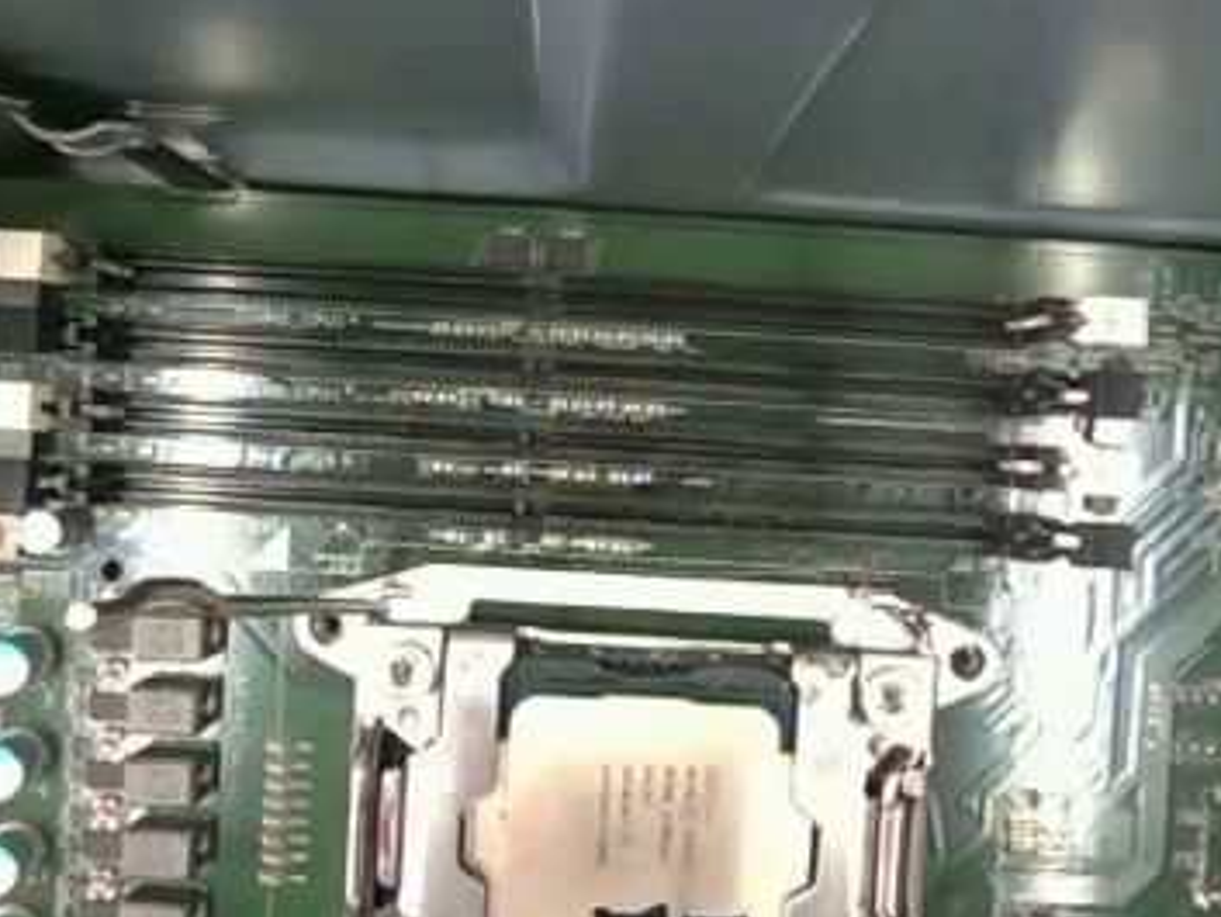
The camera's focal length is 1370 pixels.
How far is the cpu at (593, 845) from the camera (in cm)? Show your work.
Real size ≈ 5.0 cm
Endpoints: (468, 851), (810, 836)
Size in pixels = √((810 − 468)² + (851 − 836)²) = 342 px
Distance from the camera = focal length × real size ÷ size in pixels = 1370 × 5.0 ÷ 342 = 20.0 cm
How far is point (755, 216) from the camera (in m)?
0.204
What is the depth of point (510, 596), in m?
0.203
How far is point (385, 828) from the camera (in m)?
0.200
